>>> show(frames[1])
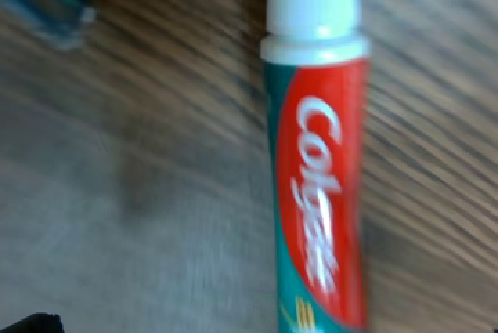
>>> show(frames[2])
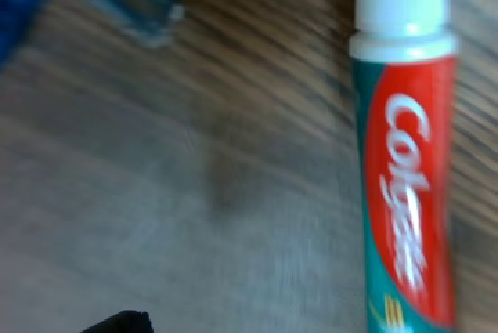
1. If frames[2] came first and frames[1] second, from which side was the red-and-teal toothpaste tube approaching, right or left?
right
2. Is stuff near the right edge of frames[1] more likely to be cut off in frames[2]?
yes
